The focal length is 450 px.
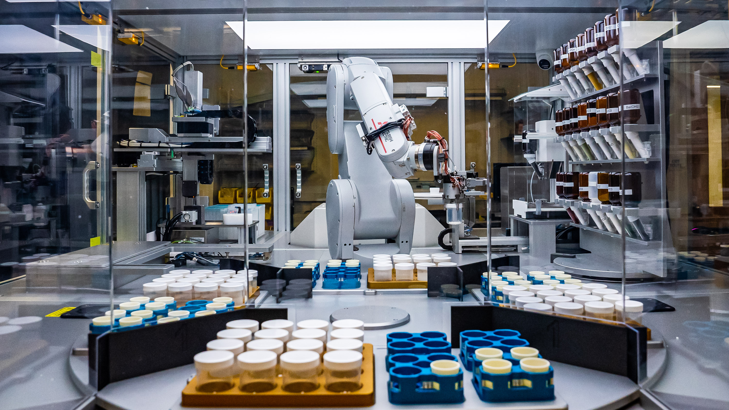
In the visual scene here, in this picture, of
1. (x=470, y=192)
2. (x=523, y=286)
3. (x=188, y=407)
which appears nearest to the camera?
(x=188, y=407)

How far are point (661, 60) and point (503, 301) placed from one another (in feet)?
6.49

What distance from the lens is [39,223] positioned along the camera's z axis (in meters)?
3.18

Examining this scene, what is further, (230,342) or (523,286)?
(523,286)

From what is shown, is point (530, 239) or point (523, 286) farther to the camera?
point (530, 239)

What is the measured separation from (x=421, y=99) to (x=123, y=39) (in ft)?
9.49

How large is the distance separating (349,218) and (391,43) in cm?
199

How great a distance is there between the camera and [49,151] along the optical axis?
3285 mm

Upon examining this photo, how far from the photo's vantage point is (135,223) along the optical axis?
3.34m

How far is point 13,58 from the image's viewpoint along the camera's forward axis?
3.01 meters

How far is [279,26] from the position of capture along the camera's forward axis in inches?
152

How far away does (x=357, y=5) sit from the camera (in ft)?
11.6

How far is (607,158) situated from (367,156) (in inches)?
60.8

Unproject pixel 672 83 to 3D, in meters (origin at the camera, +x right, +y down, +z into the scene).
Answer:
(1.80, -0.71, 2.63)

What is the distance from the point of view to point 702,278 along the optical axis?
2.53 meters

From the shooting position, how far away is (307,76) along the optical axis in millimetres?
4715

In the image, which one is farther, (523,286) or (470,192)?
(470,192)

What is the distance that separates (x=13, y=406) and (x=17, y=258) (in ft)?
7.59

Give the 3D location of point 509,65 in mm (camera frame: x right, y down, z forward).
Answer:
(728, -699, 2250)

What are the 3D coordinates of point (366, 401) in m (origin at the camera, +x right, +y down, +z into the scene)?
(0.00, 0.44, 1.01)

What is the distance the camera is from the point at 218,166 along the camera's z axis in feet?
10.0

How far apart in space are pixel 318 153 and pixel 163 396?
148 inches

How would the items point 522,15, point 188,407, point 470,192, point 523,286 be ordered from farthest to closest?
1. point 470,192
2. point 522,15
3. point 523,286
4. point 188,407
